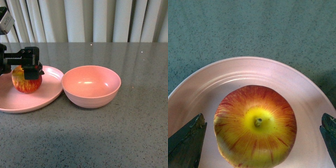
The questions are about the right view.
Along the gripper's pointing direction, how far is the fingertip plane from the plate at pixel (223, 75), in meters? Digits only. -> 0.084
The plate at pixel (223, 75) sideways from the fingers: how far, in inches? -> left by 1.6
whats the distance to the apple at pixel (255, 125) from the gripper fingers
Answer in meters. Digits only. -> 0.008
